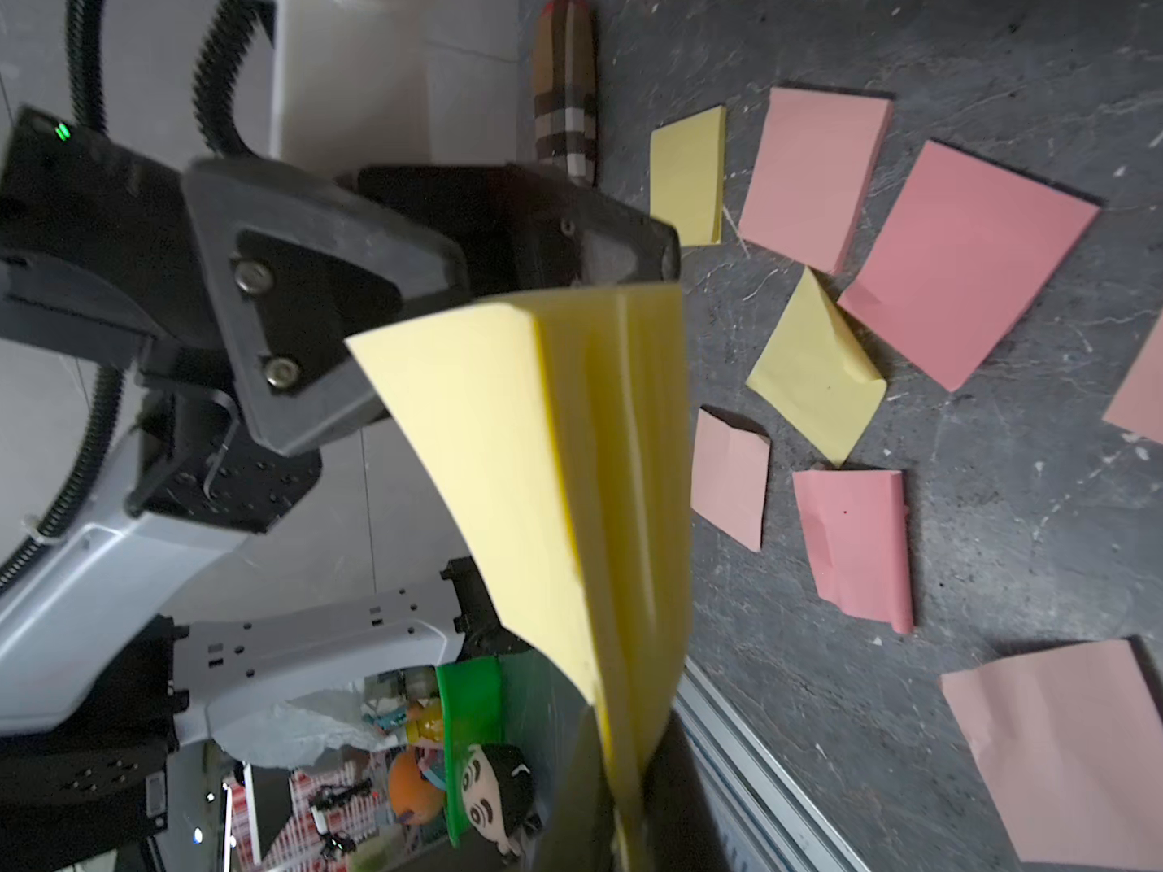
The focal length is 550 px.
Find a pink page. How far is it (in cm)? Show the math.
Pixel: (981, 231)
Endpoints: (892, 209), (1030, 303)
Size in pixels = sqrt((1030 - 892)**2 + (303 - 209)**2) = 167 px
Real size ~ 7.3 cm
Distance = focal length * real size / size in pixels = 550 * 7.3 / 167 = 24.0 cm
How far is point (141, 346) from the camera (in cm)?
18.1
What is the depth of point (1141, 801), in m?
0.206
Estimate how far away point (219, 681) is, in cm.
38.0
